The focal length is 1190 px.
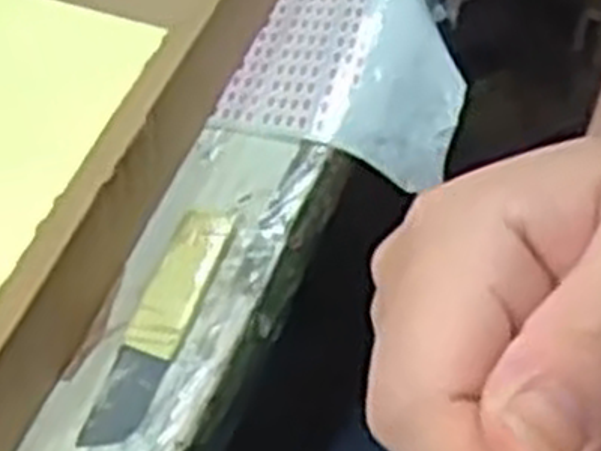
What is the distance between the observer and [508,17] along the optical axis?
38.98 inches

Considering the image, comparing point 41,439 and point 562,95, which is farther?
point 562,95

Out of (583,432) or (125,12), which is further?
(125,12)

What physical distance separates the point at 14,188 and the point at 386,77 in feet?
0.534

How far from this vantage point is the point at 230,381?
1.366 ft

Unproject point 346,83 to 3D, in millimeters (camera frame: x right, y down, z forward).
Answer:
(19, -59, 505)

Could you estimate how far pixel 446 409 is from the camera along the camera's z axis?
0.674 ft

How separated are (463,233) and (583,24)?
2.621 ft

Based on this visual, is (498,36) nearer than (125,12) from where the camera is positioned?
No

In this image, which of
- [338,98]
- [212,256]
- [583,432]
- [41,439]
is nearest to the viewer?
[583,432]

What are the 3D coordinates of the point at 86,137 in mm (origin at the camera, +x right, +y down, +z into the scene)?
(-90, -37, 498)

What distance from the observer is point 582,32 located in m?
0.972

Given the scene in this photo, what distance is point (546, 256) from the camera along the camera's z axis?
21.9 centimetres

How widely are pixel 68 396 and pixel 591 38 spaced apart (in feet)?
2.153

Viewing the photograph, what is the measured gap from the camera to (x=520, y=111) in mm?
1016

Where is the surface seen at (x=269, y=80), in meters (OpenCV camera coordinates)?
(-0.013, -0.061, 0.504)

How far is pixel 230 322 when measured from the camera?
426 mm

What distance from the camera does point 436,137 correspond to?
520 mm

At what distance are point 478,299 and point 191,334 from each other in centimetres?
21.7

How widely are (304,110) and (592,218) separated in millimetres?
282

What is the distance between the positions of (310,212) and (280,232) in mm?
19

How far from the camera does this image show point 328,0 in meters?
0.539

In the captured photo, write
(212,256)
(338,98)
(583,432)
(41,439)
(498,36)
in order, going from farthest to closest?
1. (498,36)
2. (338,98)
3. (212,256)
4. (41,439)
5. (583,432)
